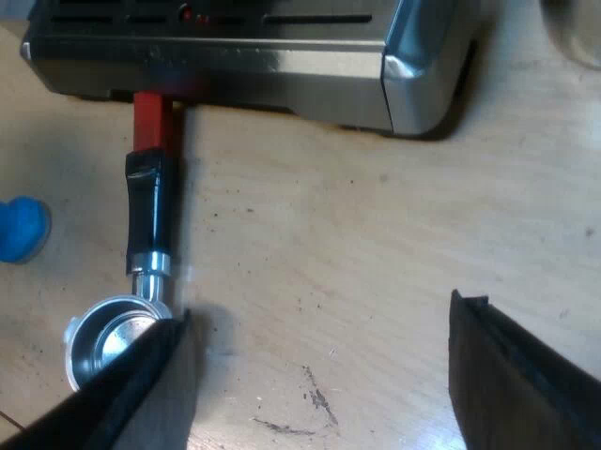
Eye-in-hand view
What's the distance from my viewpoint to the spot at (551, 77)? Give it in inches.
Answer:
It's about 11.4 inches away.
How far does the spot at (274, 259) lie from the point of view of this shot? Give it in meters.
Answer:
0.325 meters.
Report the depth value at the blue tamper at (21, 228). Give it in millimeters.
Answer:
409 millimeters or so.
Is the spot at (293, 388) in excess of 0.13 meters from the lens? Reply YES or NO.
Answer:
YES
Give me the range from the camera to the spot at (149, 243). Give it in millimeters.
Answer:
I'd estimate 342 millimeters.
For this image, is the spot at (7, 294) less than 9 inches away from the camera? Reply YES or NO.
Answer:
NO
